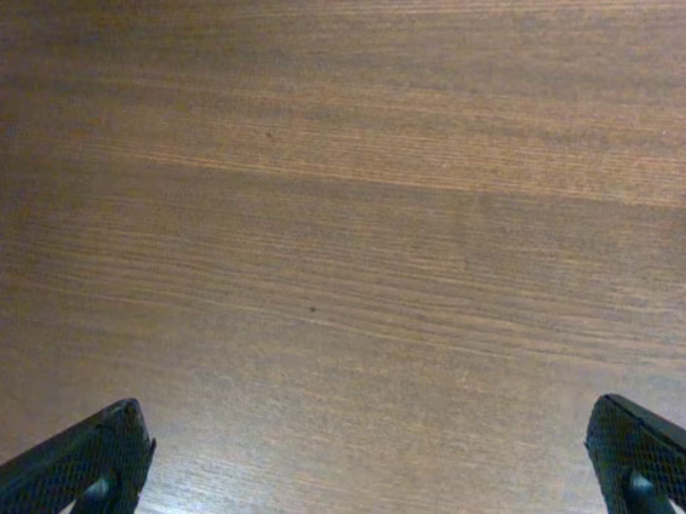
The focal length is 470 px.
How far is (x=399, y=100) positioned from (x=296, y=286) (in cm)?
14.7

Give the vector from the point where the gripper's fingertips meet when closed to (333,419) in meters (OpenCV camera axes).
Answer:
(-0.011, 0.077, 0.223)

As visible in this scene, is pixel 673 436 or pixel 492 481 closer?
pixel 673 436

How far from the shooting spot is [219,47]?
1.166 feet

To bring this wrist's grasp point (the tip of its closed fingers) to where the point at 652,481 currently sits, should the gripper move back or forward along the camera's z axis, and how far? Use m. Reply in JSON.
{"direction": "back", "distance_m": 0.022}

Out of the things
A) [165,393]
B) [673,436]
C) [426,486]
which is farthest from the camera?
[165,393]

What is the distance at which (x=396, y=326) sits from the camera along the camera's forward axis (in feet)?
1.018

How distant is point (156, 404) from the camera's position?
35.3 cm

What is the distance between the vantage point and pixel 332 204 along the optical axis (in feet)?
1.070

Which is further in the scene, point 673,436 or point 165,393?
point 165,393

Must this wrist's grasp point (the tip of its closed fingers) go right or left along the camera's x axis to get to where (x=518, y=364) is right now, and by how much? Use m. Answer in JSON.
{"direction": "right", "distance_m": 0.106}

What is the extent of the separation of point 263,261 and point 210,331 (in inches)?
2.56

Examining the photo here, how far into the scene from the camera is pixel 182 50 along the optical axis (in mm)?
364

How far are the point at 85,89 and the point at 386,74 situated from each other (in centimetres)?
24.6

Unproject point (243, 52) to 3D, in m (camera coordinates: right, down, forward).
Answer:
(-0.073, -0.153, 0.350)

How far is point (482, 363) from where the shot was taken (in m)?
0.295

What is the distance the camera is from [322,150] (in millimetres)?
330

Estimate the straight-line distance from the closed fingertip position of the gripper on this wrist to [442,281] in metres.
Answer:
0.218

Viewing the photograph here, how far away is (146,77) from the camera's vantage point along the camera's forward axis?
1.216 feet

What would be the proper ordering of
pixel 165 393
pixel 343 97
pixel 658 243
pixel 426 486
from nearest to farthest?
pixel 658 243 < pixel 426 486 < pixel 343 97 < pixel 165 393

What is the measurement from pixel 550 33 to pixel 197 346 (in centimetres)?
32.6

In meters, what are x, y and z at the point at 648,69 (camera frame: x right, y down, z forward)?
(0.192, -0.118, 0.277)

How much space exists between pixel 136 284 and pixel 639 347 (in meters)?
0.352

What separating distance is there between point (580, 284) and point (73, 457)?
0.925ft

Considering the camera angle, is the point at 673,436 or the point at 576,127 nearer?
the point at 673,436

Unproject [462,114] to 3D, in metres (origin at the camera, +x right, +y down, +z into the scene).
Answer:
(0.080, -0.095, 0.306)

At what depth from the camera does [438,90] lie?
0.311m
